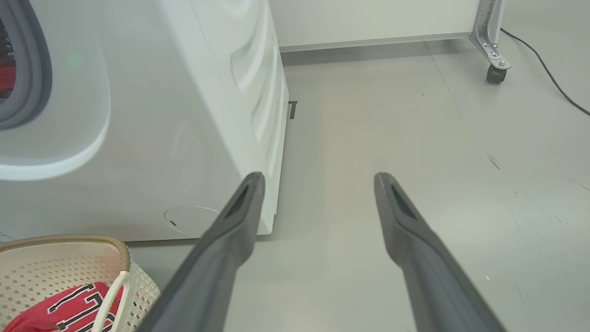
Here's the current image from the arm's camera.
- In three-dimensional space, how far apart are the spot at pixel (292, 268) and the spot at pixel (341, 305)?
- 10 cm.
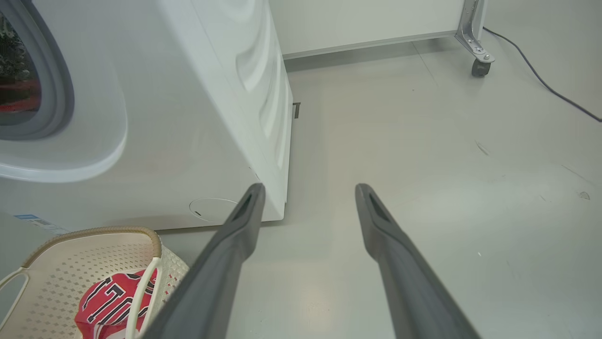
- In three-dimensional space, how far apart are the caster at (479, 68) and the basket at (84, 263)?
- 108 cm.
